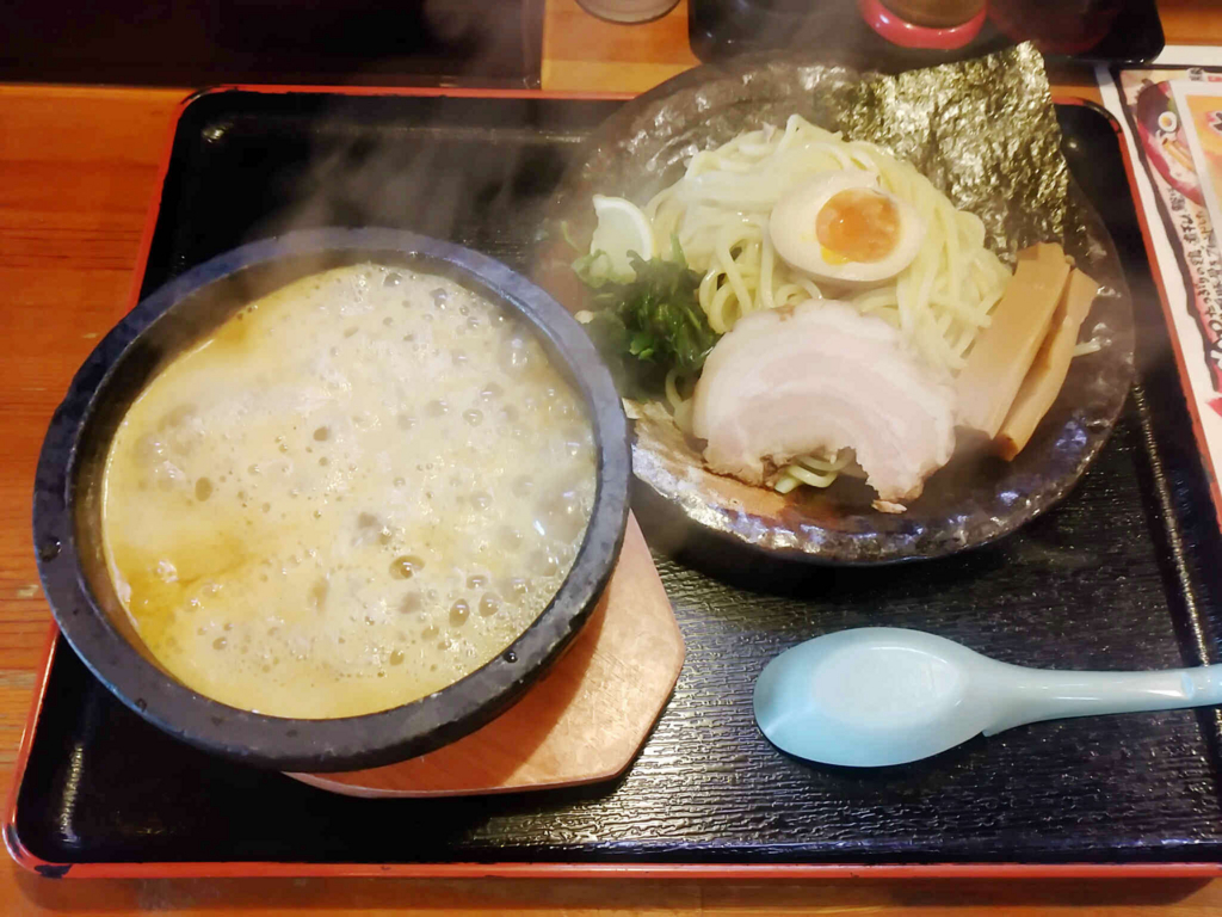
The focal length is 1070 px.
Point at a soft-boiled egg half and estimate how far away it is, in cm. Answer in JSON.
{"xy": [846, 229], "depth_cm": 37.9}
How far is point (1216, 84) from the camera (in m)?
0.463
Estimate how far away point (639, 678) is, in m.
0.286
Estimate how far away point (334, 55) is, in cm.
42.5
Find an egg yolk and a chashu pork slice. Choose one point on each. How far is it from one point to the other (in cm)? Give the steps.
Egg yolk: at (857, 226), depth ≈ 37.8 cm
Chashu pork slice: at (824, 398), depth ≈ 35.0 cm
Difference across the image ≈ 6.5 cm
Depth difference = 37.8 − 35.0 = 2.8 cm
Straight-line distance = √(difference across the image² + depth difference²) = √(6.5² + 2.8²) = 7.1 cm
